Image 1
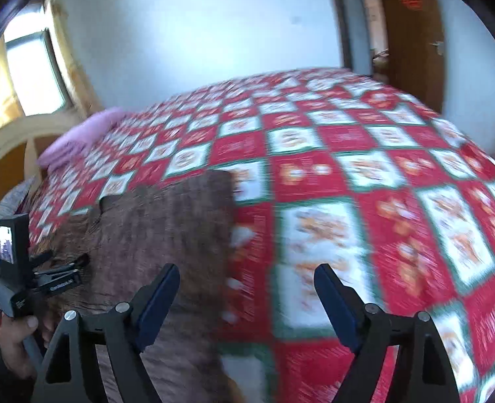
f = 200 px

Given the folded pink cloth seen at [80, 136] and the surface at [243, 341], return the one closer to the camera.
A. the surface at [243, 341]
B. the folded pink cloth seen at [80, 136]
A

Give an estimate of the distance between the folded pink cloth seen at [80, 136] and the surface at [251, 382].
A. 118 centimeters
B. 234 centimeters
A

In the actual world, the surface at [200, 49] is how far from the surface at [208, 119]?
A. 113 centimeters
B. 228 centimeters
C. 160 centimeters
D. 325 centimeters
C

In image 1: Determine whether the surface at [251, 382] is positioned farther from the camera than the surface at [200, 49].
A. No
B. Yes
A

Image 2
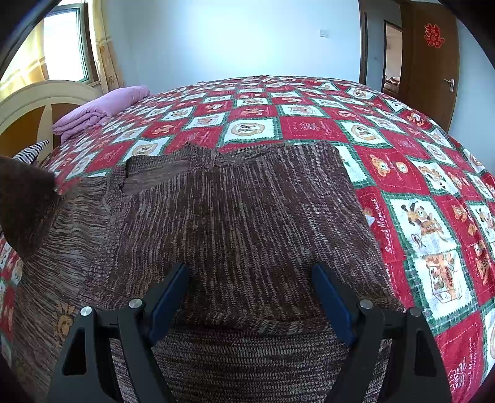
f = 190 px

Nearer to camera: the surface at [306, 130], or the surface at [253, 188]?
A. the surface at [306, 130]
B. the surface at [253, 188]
B

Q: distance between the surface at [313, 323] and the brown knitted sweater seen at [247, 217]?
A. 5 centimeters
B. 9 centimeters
B

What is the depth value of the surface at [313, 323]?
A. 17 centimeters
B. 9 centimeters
B

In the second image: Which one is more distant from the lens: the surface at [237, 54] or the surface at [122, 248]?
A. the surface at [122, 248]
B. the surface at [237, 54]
B

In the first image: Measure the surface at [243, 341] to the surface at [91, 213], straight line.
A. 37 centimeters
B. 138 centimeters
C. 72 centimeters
A

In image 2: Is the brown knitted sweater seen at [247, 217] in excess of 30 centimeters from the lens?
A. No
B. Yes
A

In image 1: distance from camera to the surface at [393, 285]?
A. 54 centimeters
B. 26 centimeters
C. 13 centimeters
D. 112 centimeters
C

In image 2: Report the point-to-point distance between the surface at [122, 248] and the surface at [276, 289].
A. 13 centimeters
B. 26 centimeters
A

